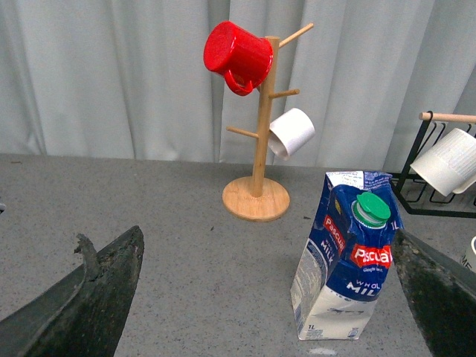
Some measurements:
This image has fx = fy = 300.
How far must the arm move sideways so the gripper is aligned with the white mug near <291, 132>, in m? 0.083 m right
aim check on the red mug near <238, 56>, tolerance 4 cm Yes
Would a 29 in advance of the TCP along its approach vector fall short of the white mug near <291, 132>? No
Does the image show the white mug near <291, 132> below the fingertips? No
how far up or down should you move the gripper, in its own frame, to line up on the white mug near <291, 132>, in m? 0.106 m down
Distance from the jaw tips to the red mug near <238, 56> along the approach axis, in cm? Around 32.7 cm
